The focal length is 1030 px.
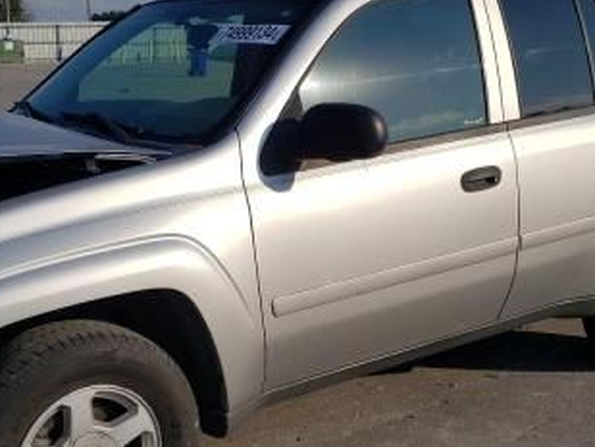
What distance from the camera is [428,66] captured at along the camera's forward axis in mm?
3925

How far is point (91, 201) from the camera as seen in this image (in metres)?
3.08

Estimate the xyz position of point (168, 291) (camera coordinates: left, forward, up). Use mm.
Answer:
(405, 3212, -215)

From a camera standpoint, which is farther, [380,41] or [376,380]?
[376,380]

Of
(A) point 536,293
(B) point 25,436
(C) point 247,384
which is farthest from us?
(A) point 536,293

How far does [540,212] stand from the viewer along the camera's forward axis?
13.8 feet

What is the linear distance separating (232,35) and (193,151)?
0.70 metres

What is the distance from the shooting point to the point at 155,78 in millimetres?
4064

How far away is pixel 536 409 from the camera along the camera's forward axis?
14.8 feet

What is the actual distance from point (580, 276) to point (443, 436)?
0.95 metres

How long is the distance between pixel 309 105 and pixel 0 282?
1.25m

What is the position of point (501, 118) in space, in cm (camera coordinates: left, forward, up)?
(-80, 411, 41)

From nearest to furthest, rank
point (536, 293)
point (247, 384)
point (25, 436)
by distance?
point (25, 436) → point (247, 384) → point (536, 293)

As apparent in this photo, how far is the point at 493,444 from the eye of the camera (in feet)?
13.6

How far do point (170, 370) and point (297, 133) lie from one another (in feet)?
2.88

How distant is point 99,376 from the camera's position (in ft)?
9.92

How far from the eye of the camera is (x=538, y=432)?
14.0 feet

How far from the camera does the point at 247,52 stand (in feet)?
12.2

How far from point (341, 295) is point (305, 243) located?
10.7 inches

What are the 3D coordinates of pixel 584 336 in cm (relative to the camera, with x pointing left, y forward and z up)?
(-152, 552, -60)

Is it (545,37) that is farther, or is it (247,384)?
(545,37)

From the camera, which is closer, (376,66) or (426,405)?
(376,66)

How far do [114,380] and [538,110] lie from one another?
215 cm
